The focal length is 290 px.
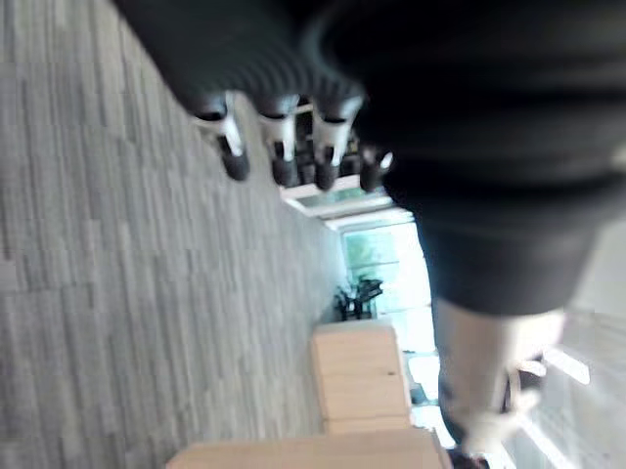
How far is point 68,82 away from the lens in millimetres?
795

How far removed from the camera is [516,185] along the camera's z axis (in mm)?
72

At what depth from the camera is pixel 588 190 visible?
0.298 ft

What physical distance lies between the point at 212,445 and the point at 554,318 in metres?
1.111

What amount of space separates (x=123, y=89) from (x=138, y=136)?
152 mm

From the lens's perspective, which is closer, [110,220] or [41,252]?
[41,252]

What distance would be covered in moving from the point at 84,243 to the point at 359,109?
0.939 metres

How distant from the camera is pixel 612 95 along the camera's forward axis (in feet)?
0.242

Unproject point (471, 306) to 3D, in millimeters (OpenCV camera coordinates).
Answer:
(69, 29, 134)

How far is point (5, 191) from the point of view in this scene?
612 millimetres

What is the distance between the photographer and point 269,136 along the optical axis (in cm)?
16.0

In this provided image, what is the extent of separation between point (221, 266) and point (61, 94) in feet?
2.876

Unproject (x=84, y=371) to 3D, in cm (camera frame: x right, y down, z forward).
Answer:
(-57.9, 31.7, 72.8)

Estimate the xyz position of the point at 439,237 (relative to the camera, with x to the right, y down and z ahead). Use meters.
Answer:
(0.037, -0.002, 0.092)

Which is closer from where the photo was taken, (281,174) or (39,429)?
(281,174)

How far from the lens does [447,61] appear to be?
2.26 inches

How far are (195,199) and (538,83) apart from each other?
1.391 m

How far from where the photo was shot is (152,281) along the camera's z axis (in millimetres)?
997

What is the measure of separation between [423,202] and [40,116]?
3.231ft

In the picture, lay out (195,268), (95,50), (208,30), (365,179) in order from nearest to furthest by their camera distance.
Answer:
(208,30) < (365,179) < (95,50) < (195,268)

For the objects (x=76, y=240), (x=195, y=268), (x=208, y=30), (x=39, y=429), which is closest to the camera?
(x=208, y=30)

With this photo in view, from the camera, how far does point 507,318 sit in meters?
0.136

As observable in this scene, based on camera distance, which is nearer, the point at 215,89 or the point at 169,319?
the point at 215,89
